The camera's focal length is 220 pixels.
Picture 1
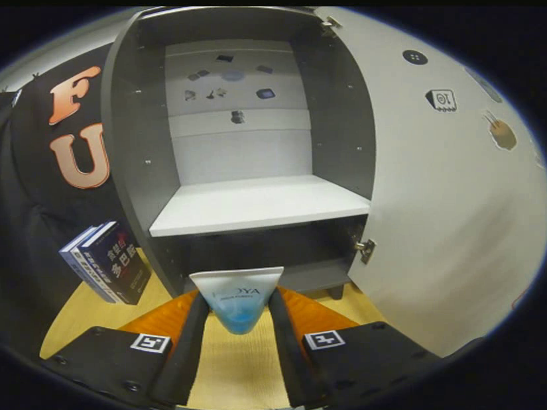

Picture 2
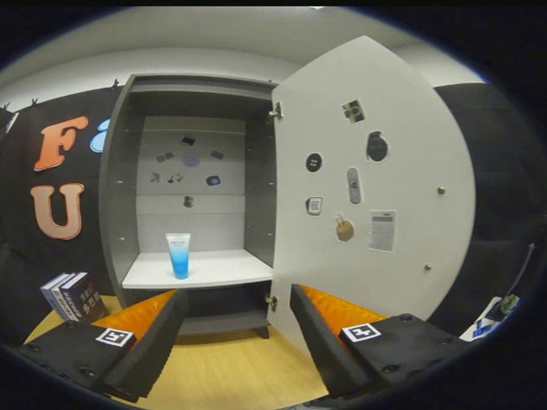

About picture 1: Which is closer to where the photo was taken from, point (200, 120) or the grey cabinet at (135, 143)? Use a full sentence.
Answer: Of point (200, 120) and the grey cabinet at (135, 143), the camera is closer to the grey cabinet at (135, 143).
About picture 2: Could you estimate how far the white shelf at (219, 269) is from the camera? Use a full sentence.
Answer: The white shelf at (219, 269) appears at a camera distance of 52.5 cm.
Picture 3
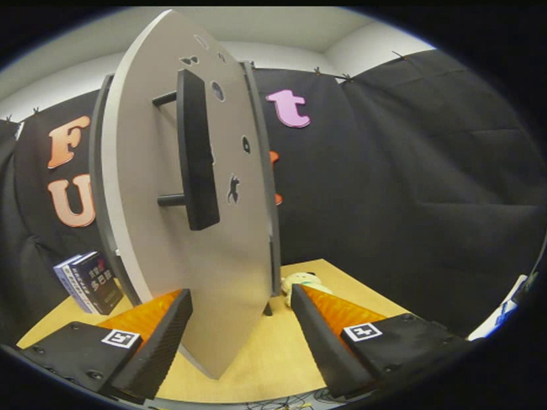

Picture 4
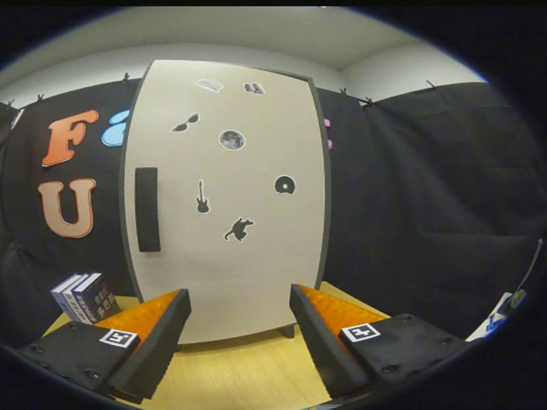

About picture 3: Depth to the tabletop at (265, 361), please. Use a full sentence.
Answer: Looking through the camera, the tabletop at (265, 361) is about 35.6 cm away.
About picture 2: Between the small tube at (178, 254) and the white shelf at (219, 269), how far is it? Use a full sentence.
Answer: The direct distance between the white shelf at (219, 269) and the small tube at (178, 254) works out to 14.2 cm.
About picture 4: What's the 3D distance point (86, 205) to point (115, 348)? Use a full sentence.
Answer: The distance from point (86, 205) to point (115, 348) is 86.7 cm.
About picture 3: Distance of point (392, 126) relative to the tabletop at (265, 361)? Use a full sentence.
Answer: The straight-line distance between the tabletop at (265, 361) and point (392, 126) is 118.4 cm.
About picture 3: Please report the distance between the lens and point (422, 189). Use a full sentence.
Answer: The z-distance from the camera to point (422, 189) is 82.7 cm.
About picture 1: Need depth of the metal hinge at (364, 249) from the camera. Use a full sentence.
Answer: Looking through the camera, the metal hinge at (364, 249) is about 39.0 cm away.
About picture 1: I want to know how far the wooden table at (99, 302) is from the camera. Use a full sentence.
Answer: The estimated depth of the wooden table at (99, 302) from the camera is 39.7 cm.
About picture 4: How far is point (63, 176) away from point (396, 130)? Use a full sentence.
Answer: The direct distance between point (63, 176) and point (396, 130) works out to 163.6 cm.
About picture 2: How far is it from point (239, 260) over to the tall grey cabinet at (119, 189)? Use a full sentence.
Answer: The segment joining point (239, 260) and the tall grey cabinet at (119, 189) has a length of 40.4 cm.
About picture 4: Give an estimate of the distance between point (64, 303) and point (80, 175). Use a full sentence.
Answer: The distance of point (64, 303) from point (80, 175) is about 57.0 cm.
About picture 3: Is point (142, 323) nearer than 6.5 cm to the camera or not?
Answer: no
